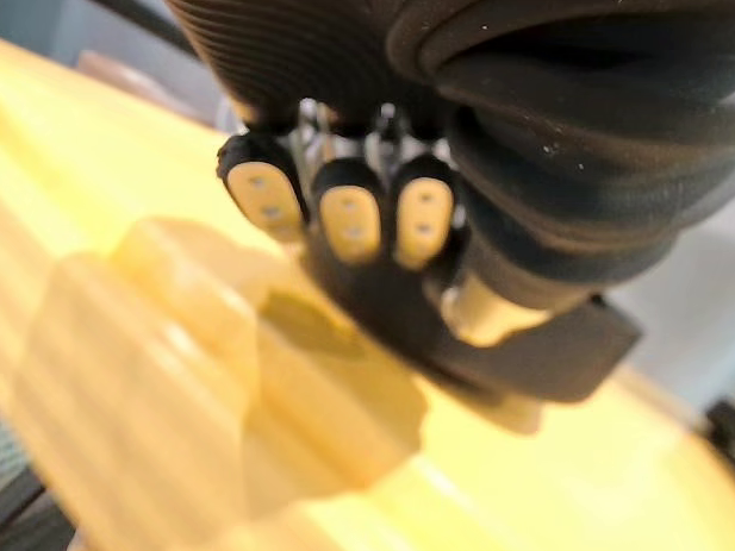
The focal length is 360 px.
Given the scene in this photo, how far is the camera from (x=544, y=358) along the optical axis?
12.0 centimetres

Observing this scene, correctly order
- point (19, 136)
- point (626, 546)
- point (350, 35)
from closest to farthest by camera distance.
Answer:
point (350, 35), point (626, 546), point (19, 136)

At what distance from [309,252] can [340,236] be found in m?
0.049

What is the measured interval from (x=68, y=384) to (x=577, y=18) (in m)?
0.142

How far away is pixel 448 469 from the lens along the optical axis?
0.290ft

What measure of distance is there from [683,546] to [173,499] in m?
0.149

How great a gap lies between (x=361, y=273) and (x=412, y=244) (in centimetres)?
4.0

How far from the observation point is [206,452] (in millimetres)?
89

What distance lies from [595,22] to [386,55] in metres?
0.035

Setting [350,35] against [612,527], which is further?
[612,527]

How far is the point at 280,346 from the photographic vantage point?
0.096 metres

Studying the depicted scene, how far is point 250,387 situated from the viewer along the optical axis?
9.5cm

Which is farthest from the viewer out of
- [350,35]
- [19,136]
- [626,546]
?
[19,136]

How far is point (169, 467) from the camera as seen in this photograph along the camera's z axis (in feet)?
0.306

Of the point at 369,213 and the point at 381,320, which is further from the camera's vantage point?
the point at 381,320

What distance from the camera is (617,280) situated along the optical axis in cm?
6.5

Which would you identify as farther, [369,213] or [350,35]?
[369,213]

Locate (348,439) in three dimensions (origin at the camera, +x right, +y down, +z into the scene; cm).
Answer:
(-0.5, 4.2, 9.0)

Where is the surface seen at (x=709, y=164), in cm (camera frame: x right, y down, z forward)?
(4.6, -1.5, 4.8)

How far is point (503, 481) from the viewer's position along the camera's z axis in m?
0.091

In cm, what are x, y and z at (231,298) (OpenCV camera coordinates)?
(-3.8, 0.6, 10.2)

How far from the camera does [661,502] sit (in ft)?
0.391

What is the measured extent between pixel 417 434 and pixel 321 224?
6.2 cm
